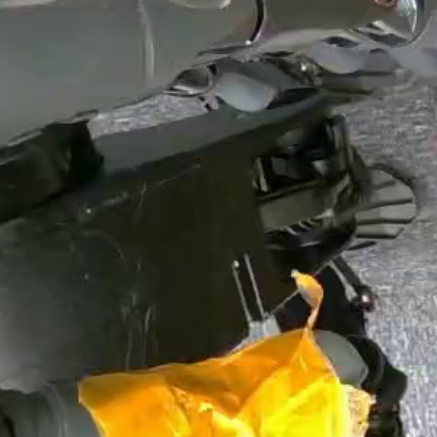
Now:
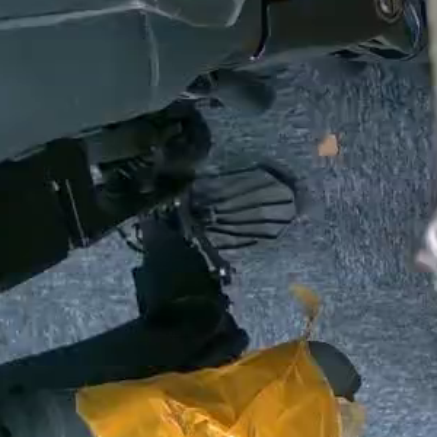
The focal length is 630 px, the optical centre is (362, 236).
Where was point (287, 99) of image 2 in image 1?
[405, 95]
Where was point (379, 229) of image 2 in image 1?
out of view
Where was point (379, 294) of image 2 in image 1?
out of view
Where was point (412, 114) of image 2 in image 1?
out of view
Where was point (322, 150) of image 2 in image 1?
out of view
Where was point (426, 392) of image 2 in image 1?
out of view
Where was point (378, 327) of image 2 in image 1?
out of view
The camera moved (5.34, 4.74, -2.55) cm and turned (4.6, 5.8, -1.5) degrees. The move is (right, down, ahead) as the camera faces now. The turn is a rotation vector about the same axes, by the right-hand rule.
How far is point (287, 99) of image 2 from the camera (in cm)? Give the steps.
Same point in image 1: (405, 95)
Lens distortion: small
With the camera's turn undone = (405, 95) rotated by (-4.6, -5.8, 1.5) degrees = (344, 148)
Parallax in x = 344 - 287 = 57 px
Pixels from centre = 344 - 362 = -18 px
Depth = (focal length * move right - pixels from centre * move ahead) / parallax = (630 * 5.34 - (-18) * (-2.55)) / 57 = (3364.2 - 45.9) / 57 = 3318.3 / 57 = 58.2 cm
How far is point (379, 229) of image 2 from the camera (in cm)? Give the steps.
Same point in image 1: out of view, so can't triangulate
Depth by eye: about 61.0 cm
